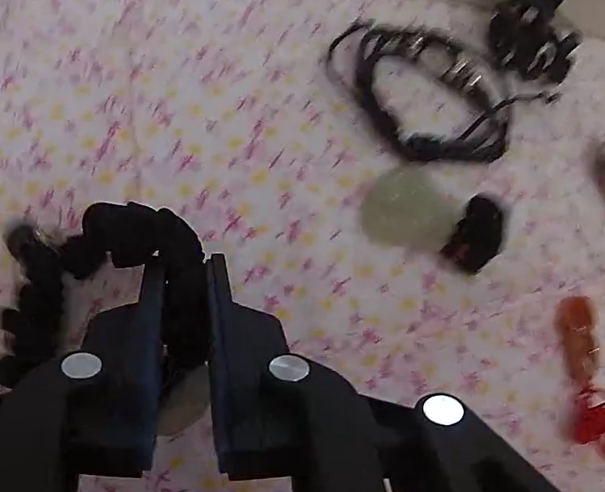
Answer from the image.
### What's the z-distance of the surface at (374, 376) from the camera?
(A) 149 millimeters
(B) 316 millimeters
(A) 149 millimeters

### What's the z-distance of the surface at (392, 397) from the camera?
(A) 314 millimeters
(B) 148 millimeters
(B) 148 millimeters

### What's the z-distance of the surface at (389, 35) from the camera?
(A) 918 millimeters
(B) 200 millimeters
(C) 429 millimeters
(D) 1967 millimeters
(B) 200 millimeters

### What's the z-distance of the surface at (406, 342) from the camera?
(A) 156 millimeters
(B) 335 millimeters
(A) 156 millimeters

